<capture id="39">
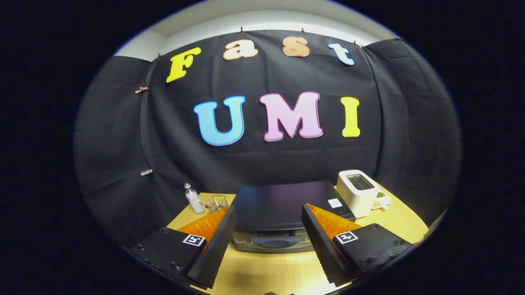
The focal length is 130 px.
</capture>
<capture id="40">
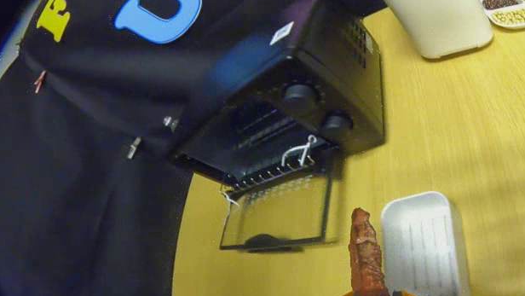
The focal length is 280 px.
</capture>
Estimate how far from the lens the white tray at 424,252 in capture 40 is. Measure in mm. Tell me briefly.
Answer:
The depth is 200 millimeters.
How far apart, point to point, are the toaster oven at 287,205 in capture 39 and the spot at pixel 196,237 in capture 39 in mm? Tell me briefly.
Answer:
It's about 302 millimeters.
